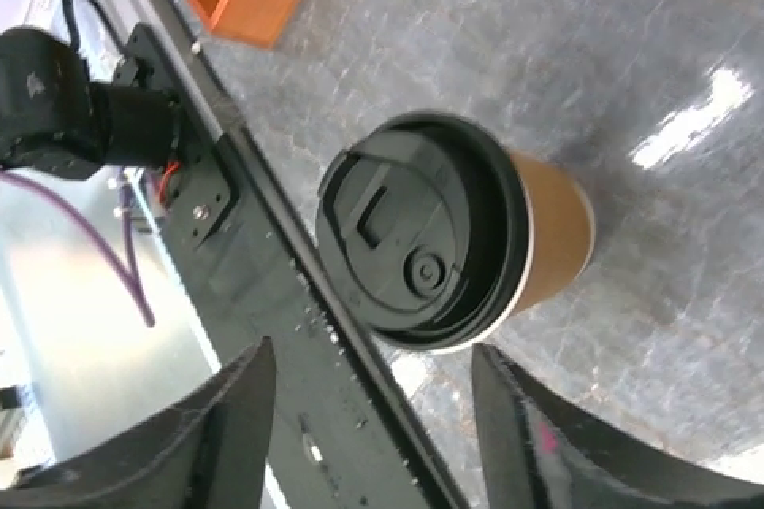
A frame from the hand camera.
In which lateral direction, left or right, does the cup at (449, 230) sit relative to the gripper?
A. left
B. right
B. right
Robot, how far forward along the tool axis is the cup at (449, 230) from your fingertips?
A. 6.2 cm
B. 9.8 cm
A. 6.2 cm
